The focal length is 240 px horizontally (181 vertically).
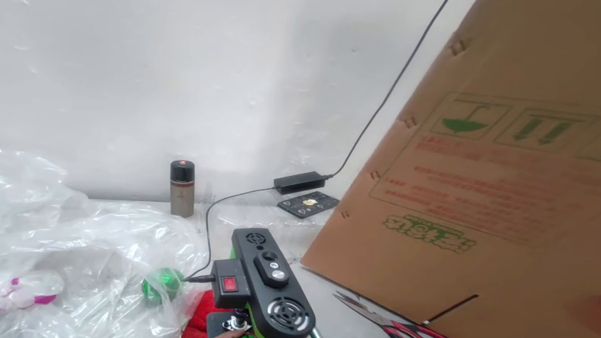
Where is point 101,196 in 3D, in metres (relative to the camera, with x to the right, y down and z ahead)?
(-0.619, 0.099, 0.614)

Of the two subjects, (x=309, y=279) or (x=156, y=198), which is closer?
(x=309, y=279)

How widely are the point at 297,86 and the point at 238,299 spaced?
64.9 cm

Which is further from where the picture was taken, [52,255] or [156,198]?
[156,198]

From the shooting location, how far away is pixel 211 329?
295mm

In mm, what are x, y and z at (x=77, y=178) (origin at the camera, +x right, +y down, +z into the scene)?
(-646, 18, 562)

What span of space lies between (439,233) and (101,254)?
611 mm

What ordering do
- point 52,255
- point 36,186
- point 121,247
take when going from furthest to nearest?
point 36,186, point 52,255, point 121,247

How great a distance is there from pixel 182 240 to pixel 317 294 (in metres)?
0.307

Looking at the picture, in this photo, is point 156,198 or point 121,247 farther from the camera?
point 156,198

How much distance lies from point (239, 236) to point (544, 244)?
0.374 meters

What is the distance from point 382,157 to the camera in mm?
410

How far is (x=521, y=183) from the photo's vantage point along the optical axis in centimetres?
37.1

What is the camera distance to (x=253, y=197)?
1.883ft

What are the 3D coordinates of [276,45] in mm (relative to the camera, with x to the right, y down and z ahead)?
(-65, -349, 614)

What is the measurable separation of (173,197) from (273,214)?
0.276 m

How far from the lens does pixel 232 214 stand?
0.473 metres

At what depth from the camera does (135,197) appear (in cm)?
67.2

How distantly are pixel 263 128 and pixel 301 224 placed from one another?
37.7 centimetres

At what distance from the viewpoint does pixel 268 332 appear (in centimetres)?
17.2

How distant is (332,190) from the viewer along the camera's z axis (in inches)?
27.04

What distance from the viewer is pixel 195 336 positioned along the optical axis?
0.922 ft

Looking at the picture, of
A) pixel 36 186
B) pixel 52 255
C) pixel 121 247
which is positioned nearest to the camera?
pixel 121 247
